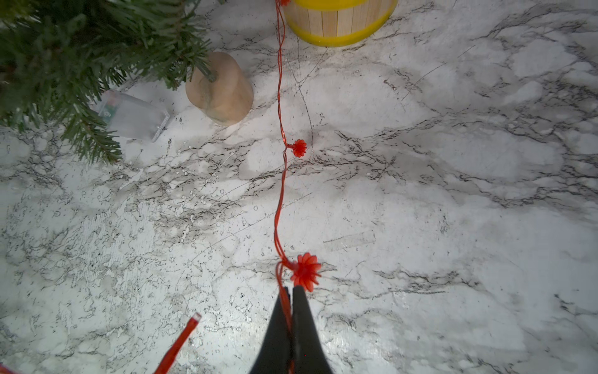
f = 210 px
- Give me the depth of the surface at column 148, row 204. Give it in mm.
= 305
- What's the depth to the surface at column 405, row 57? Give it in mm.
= 267
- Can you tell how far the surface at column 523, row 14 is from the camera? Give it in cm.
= 25.0
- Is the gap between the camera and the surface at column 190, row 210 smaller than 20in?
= yes
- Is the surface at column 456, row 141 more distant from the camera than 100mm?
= yes
